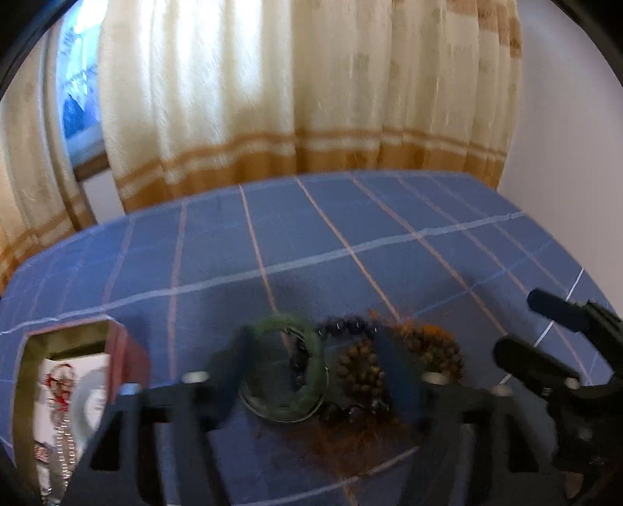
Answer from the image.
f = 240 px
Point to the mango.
I can't tell, because I don't see any mango.
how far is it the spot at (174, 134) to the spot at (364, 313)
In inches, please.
Around 24.0 inches, point to point.
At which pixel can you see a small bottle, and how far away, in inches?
I can't find the small bottle in this picture.
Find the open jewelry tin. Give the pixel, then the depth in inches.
(129, 350), 4.7 inches
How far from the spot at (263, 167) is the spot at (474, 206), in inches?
Straight line: 23.2 inches.
